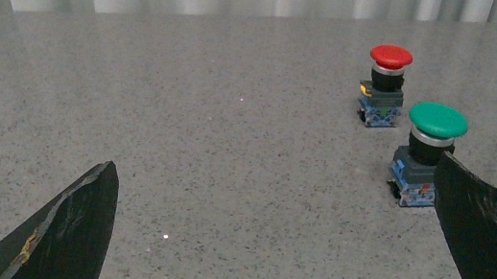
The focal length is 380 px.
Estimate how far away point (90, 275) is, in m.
0.09
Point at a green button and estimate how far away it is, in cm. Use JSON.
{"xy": [437, 120], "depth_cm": 26.1}
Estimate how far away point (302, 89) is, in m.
0.45
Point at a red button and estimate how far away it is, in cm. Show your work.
Position in the image: (392, 58)
Edges: (370, 55), (412, 59)
Size in the image = sqrt((412 - 370)**2 + (59 - 55)**2) = 42 px
True size ~ 3.7 cm
Depth = focal length * true size / size in the image = 380 * 3.7 / 42 = 33.5 cm
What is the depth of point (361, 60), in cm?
51.8
